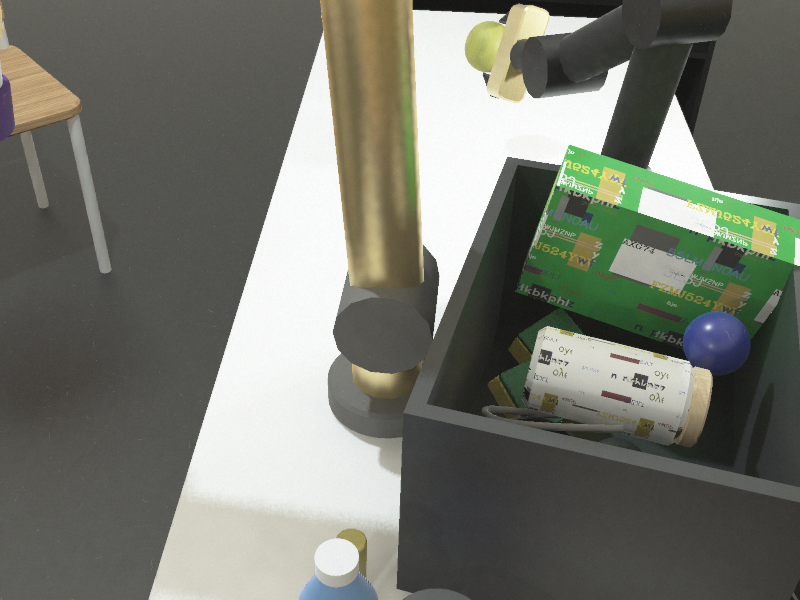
Measured from the camera, the ball at pixel 716,343 is 788 mm away.
The depth of the spot at pixel 704,129 exceeds that of the box at pixel 655,250 by 2123 mm.
Comparing the spot at pixel 310,584 and the jar at pixel 617,387, the smaller distance from the camera belongs to the spot at pixel 310,584.
The camera is separated from the spot at pixel 518,354 by 988 mm.
From where the picture was taken, the spot at pixel 527,346 is about 965 mm away.
The distance between the lens and the spot at pixel 420,587 is 801 mm.
